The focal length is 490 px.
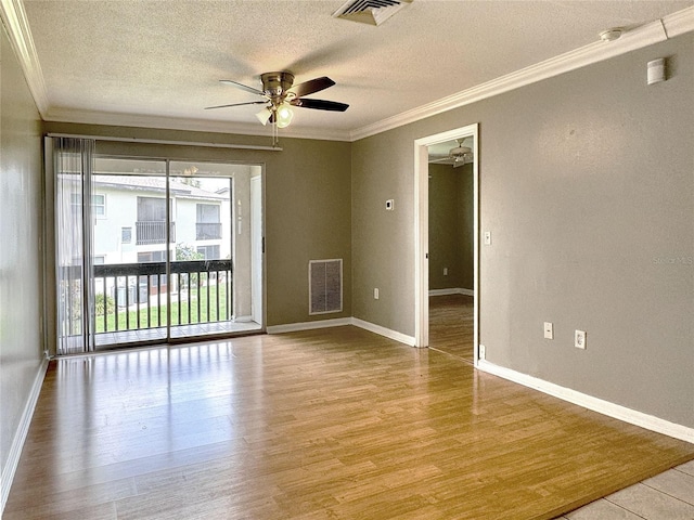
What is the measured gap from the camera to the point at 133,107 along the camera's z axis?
16.0ft

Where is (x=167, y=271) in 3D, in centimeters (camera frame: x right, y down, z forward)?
(-201, 13, 551)

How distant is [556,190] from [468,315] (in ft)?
11.7

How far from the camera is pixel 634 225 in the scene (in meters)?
3.15

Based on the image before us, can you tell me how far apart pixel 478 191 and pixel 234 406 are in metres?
2.74

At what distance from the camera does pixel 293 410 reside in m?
3.49

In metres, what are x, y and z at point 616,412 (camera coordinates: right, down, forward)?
(1.80, 1.02, 3.29)

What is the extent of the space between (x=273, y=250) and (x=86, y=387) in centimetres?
262

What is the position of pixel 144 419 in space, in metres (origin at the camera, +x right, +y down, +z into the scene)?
(-1.37, 1.08, 3.33)

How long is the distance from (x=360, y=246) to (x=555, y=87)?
10.6 feet

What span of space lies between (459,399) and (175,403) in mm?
2106

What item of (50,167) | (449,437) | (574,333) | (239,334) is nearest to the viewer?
(449,437)

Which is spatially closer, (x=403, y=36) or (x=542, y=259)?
(x=403, y=36)

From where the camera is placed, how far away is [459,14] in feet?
8.97

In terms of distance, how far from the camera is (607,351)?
3.34 m

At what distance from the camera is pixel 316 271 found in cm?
628

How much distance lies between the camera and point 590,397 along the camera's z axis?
3.46 metres

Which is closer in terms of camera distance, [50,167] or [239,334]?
[50,167]

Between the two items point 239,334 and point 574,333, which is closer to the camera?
point 574,333

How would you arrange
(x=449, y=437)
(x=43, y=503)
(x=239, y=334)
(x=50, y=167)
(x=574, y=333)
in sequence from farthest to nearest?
1. (x=239, y=334)
2. (x=50, y=167)
3. (x=574, y=333)
4. (x=449, y=437)
5. (x=43, y=503)

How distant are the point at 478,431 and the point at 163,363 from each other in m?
3.07

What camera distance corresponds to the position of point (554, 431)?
121 inches

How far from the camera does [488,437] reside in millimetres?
3012
